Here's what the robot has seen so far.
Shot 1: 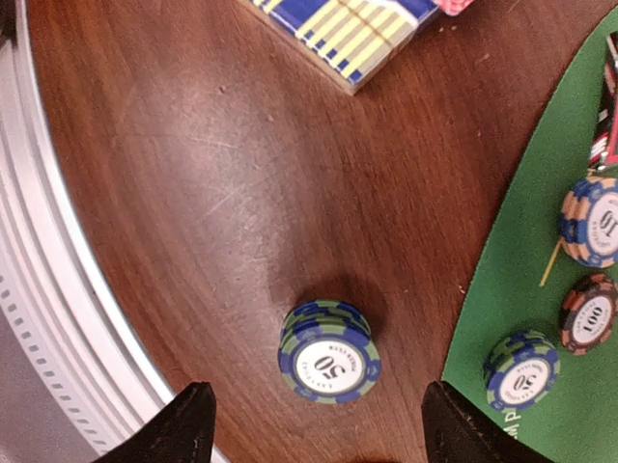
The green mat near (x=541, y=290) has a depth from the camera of 122 mm.
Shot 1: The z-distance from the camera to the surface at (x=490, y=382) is 120 mm.
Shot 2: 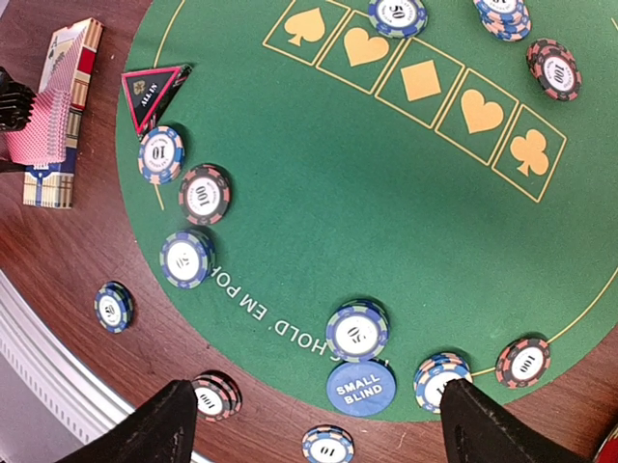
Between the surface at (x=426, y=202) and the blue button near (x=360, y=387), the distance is 134 mm.
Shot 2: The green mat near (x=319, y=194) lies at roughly 210 mm from the camera.
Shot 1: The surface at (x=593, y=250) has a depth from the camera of 105 mm.
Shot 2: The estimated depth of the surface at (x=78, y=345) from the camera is 259 mm.
